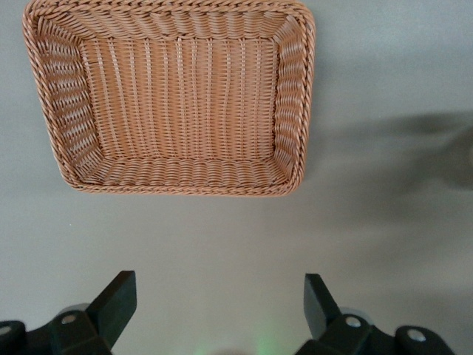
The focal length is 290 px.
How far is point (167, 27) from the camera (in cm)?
36.0
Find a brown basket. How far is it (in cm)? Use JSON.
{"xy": [170, 96], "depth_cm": 41.5}
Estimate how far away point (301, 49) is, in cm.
34.6
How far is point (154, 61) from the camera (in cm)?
39.8
